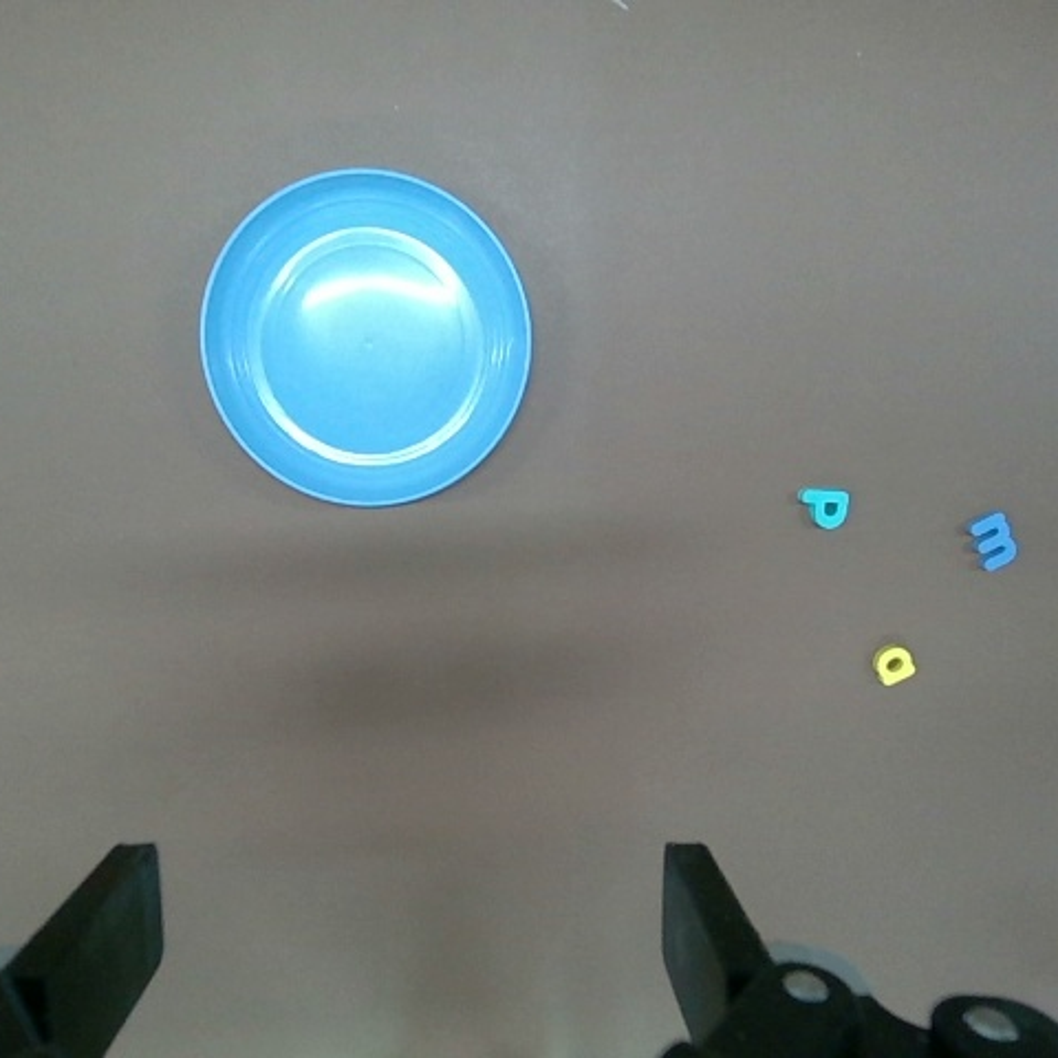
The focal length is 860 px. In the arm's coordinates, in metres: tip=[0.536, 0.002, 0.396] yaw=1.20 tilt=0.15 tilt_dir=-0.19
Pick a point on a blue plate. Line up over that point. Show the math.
Blue plate: at (366, 338)
Going straight down, the gripper lands at: (434, 492)
Error right in the picture: about -0.038 m
Error up in the picture: about 0.099 m
Picture right, in the arm's axes = (cos(yaw), sin(yaw)) = (cos(1.20), sin(1.20)) = (0.362, 0.932)
Picture up, in the arm's axes = (-sin(yaw), cos(yaw)) = (-0.932, 0.362)
Move = error right * picture right + error up * picture up = -0.038 * (0.362, 0.932) + 0.099 * (-0.932, 0.362) = (-0.106, 0.000) m
Goal = tip + move = (0.536, 0.002) + (-0.106, 0.000) = (0.430, 0.002) m
Distance to move = sqrt((-0.106)^2 + 0.000^2) = 0.106 m
Lined up already (within 0.02 m)? 0.106 >= 0.02, so no
